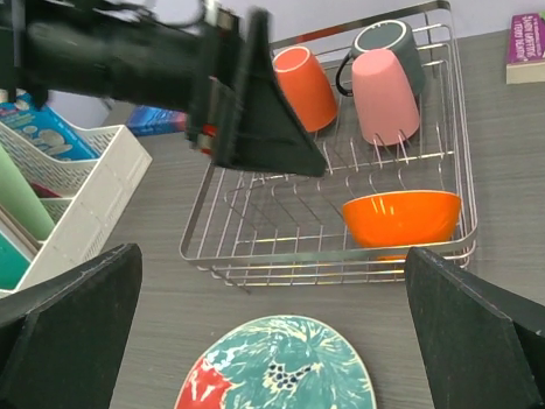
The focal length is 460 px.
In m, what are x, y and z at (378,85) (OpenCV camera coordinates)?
(0.127, -0.142, 0.542)

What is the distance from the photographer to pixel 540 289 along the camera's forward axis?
1.436ft

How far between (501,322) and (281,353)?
0.43 metres

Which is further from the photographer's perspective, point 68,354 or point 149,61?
point 149,61

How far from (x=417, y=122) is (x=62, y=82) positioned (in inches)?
17.41

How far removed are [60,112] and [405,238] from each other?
82.1 centimetres

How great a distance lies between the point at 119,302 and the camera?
13.2 cm

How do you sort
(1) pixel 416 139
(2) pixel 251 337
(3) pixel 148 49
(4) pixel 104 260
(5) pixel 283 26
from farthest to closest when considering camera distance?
(5) pixel 283 26
(1) pixel 416 139
(2) pixel 251 337
(3) pixel 148 49
(4) pixel 104 260

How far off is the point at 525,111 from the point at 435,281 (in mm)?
559

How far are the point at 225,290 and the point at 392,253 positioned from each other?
0.798 ft

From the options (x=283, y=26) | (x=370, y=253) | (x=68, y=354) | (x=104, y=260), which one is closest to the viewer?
(x=68, y=354)

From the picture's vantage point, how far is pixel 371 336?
47.5cm

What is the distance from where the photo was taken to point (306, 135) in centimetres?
31.7

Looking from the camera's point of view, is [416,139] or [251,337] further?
[416,139]

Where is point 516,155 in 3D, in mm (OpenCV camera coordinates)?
(295, -59, 544)

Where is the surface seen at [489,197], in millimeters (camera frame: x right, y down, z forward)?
(252, -8, 523)

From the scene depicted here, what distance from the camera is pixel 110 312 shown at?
0.12 m

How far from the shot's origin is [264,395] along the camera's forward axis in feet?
1.54

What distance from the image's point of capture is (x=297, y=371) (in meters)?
0.47

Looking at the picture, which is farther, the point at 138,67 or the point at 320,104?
the point at 320,104

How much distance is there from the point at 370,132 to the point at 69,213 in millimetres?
452

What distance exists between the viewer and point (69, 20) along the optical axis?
0.28 m

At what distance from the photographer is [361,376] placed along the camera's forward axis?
1.407 feet
